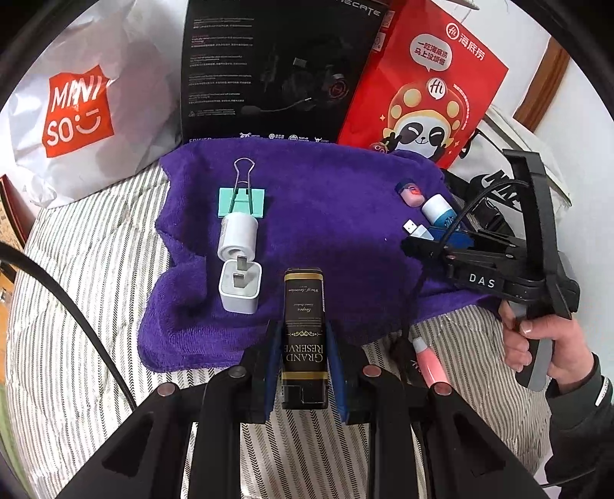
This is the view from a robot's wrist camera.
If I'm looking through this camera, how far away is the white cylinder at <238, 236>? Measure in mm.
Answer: 165 mm
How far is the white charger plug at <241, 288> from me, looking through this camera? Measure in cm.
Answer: 14 cm
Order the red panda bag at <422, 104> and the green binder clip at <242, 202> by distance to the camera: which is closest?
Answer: The green binder clip
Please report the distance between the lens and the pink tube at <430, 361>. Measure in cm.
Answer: 15 cm
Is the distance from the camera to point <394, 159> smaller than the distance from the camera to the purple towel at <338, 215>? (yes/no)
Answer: No
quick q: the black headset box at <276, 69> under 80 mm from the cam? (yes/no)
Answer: No
